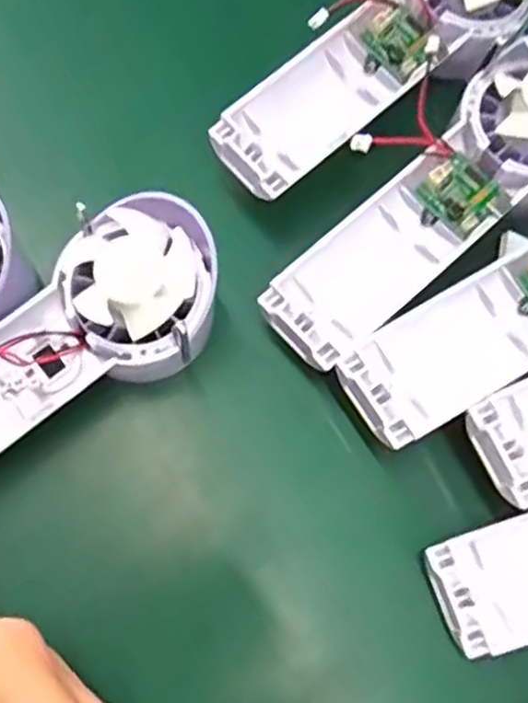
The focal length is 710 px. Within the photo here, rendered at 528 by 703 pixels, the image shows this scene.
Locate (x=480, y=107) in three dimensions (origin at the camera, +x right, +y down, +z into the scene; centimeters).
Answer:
(9.2, -10.5, 32.0)

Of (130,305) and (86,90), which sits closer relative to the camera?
(130,305)

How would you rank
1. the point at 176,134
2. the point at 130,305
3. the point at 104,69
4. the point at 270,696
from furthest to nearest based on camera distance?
the point at 176,134
the point at 104,69
the point at 270,696
the point at 130,305

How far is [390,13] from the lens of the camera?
1.059 ft

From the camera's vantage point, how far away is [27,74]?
60.3 centimetres

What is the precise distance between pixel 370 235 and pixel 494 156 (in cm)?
6.4

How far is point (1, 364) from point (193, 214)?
0.095 m

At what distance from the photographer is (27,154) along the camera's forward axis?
2.162ft

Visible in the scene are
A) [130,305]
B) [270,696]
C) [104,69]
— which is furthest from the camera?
[104,69]

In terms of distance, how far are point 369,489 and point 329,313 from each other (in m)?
0.076

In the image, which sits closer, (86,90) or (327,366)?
(327,366)

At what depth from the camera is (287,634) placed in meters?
0.294

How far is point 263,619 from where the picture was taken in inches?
11.64

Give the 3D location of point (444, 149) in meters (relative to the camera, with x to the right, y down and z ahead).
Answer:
(0.076, -0.085, 0.313)

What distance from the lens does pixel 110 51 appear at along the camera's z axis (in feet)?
2.139

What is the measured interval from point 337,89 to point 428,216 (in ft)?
0.231

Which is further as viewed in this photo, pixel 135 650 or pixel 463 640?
pixel 135 650

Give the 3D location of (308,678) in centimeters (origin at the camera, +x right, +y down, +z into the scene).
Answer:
(1.8, 13.4, 28.9)

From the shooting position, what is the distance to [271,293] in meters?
0.289

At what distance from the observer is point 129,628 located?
296mm

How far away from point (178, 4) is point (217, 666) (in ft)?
1.909

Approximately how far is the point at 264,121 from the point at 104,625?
0.226 m

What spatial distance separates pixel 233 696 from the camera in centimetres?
29.1
